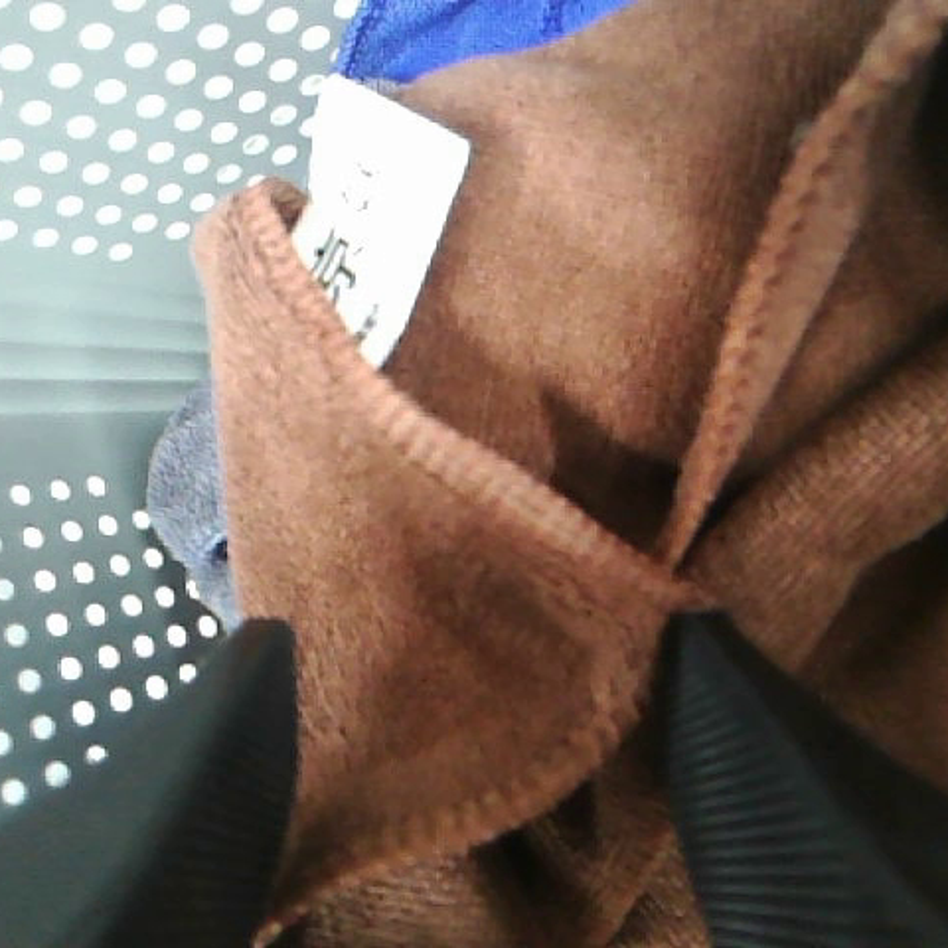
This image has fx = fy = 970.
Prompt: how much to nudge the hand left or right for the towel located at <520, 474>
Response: 0.5 cm right.

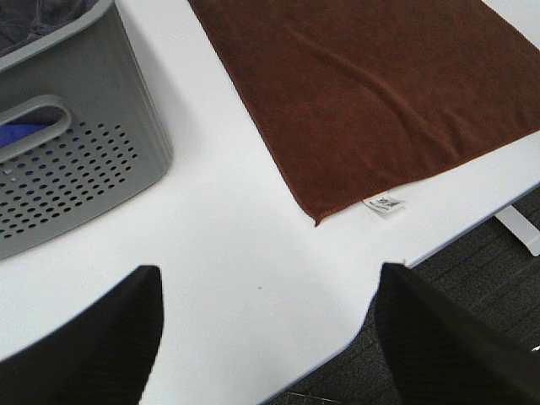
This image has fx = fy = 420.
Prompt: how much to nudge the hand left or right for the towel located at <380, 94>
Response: 12.8 cm right.

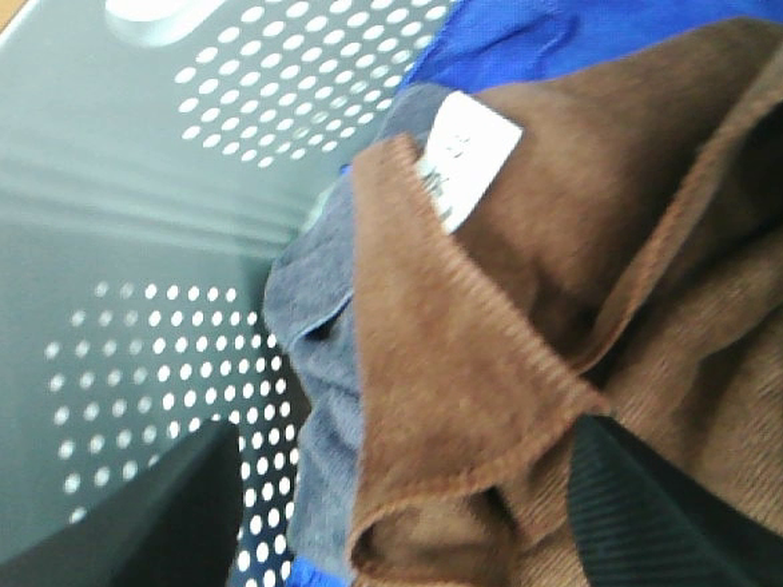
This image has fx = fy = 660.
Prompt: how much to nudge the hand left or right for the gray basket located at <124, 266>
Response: 9.9 cm left.

